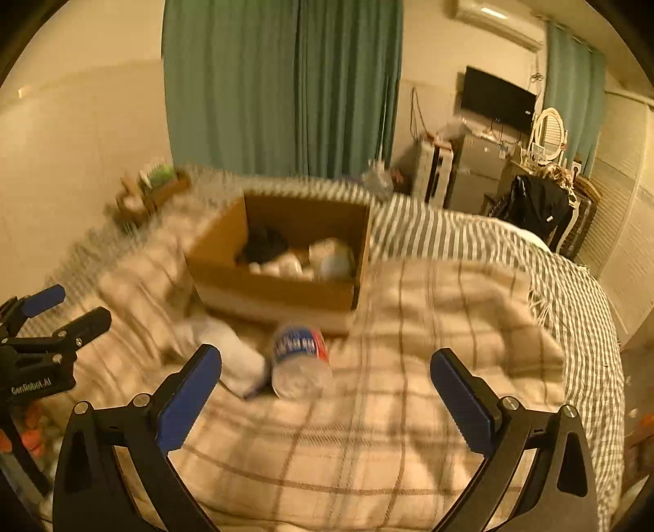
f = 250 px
Depth estimate for the grey checked cover @ x=470, y=233, please. Write numbers in words.
Answer: seventeen inches
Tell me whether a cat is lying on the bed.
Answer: No, there is no cat on the bed.
Please report the distance between the lens and the cardboard box @ x=278, y=293. Write numbers in words.
Answer: eleven inches
Taking depth into account, what's the distance between the cardboard box @ x=278, y=293 and the spot @ x=233, y=352? Write numbers in words.
Answer: three inches
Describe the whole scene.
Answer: A bedroom is seen from above a bed covered with a beige plaid blanket over checked bedding, with an open cardboard box and a clear container on top. Black gripper jaws with blue pads reach in from the bottom of the view. Behind the bed are green curtains, a wall-mounted screen, an air conditioner and an oval mirror.
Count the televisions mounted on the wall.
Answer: There is one television on the wall.
Compute the norm of the vector from the plastic bottle @ x=301, y=362 to the grey checked cover @ x=470, y=233. Write numbers in words.
Answer: sixteen inches
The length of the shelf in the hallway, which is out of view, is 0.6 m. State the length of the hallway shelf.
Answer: 0.6 m
